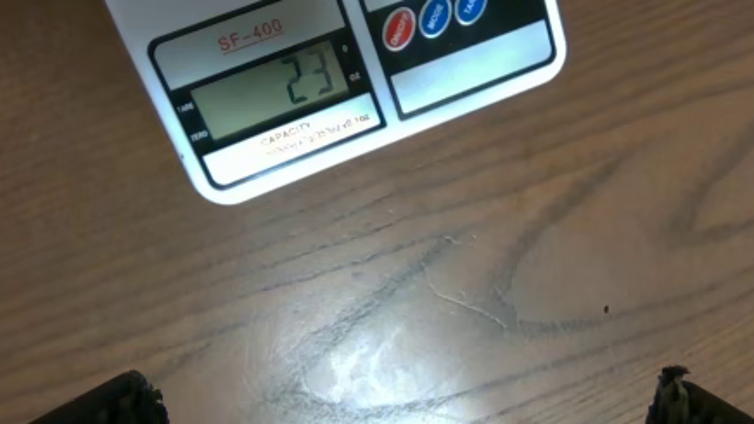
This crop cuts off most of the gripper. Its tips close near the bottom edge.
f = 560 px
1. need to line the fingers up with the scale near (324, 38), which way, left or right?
Going by the photo, left.
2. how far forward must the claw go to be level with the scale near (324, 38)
The scale near (324, 38) is 13.3 cm ahead.
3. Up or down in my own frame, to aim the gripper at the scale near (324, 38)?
Shift up.
